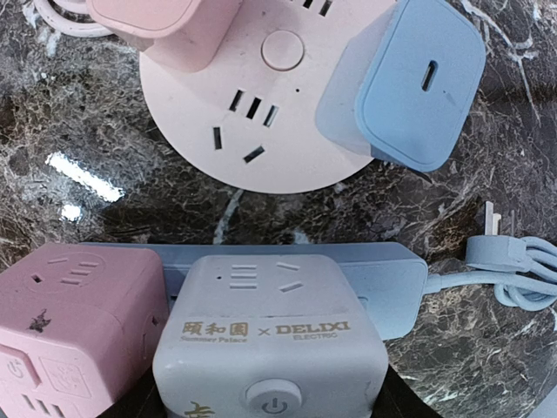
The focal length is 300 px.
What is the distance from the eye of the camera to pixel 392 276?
0.386 ft

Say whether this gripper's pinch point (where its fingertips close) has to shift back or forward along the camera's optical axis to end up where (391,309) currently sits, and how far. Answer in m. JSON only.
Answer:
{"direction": "forward", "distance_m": 0.029}

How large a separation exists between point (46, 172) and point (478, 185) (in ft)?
0.76

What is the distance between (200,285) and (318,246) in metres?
0.07

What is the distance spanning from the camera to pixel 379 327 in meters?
0.12

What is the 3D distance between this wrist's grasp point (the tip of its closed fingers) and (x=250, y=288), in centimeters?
3.3

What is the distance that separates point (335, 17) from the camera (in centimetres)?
8.8

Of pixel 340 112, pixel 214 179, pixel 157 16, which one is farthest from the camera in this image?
pixel 214 179

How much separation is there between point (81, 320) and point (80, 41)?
0.13 m

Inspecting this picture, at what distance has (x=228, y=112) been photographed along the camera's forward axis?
0.10 meters

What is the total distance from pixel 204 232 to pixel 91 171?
63mm

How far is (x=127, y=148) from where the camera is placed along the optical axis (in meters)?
0.12

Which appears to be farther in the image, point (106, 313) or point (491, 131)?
point (491, 131)

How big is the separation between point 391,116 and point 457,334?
0.18 meters

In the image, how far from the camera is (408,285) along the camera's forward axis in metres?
0.12

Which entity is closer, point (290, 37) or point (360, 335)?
point (360, 335)

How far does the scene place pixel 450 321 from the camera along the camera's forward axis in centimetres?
16.3

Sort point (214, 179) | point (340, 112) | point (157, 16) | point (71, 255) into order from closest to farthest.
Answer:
point (157, 16)
point (340, 112)
point (71, 255)
point (214, 179)

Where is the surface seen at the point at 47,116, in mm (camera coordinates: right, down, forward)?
(-112, -47, 116)

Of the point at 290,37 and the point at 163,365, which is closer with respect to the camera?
the point at 163,365

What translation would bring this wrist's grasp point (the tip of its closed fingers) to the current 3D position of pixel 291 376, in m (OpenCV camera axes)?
(0.004, -0.016, -0.036)

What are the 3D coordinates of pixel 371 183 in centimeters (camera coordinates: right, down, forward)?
(4.7, -1.2, 13.5)

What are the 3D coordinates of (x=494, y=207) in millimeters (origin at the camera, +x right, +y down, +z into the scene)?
(134, -1, 144)

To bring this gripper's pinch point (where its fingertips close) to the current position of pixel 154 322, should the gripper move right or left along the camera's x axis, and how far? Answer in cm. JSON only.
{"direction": "left", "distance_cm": 4.1}

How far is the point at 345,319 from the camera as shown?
0.225 feet

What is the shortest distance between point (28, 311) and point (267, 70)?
0.10 m

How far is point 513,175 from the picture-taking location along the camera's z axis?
13.9 centimetres
